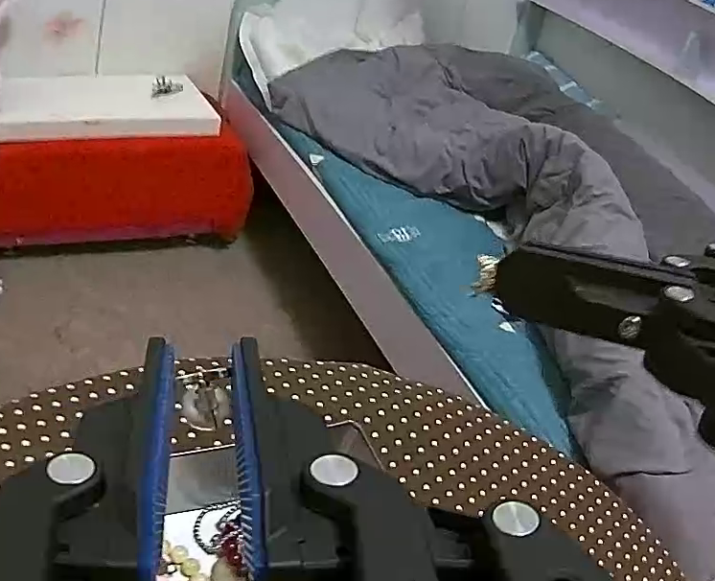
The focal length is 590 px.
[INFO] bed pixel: column 439, row 270
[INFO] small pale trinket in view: yes
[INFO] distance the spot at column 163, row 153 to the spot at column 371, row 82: 0.55 metres
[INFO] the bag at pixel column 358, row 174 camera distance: not in frame
